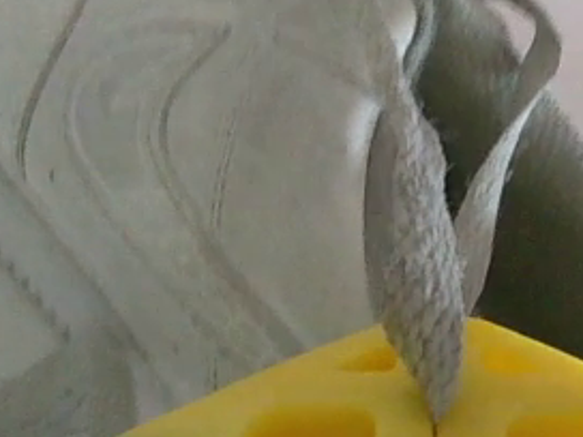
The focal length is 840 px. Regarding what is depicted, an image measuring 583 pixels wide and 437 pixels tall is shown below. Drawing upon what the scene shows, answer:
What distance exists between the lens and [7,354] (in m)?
0.19

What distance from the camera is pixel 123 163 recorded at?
0.15 m

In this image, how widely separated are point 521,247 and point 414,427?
9.3cm

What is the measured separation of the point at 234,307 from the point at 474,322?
58 millimetres

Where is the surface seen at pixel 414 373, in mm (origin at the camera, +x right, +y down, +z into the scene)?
(11, 14, 76)

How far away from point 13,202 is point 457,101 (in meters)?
0.10

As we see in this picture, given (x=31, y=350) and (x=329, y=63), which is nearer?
(x=329, y=63)

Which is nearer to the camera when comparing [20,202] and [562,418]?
[562,418]

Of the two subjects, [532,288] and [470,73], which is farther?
[532,288]

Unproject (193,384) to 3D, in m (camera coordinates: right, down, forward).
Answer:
(-0.017, 0.029, 0.162)

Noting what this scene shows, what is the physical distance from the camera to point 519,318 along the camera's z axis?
162 mm

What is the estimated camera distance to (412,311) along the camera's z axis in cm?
7.8

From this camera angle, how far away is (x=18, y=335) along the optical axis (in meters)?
0.20

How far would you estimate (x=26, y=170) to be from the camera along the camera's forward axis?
0.17 metres

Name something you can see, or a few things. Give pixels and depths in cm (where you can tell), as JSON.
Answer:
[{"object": "flat white lace", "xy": [412, 236]}, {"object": "white sneaker", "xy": [155, 24], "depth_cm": 15.7}]

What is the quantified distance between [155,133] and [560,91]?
0.630 ft

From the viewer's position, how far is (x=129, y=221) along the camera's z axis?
0.501 feet

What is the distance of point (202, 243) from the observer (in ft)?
0.46
